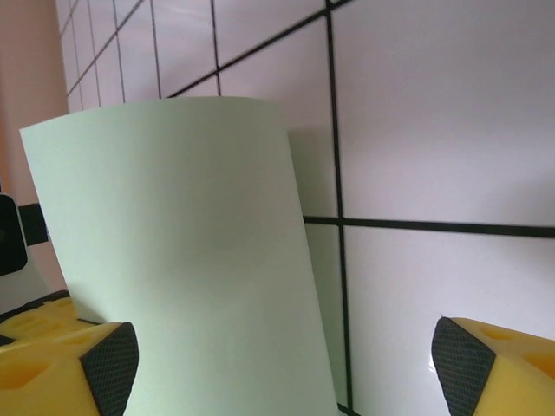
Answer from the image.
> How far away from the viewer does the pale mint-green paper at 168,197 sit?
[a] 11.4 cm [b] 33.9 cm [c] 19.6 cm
[a] 11.4 cm
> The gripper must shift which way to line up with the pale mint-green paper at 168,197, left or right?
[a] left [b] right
[a] left
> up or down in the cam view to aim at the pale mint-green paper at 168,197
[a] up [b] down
[a] up
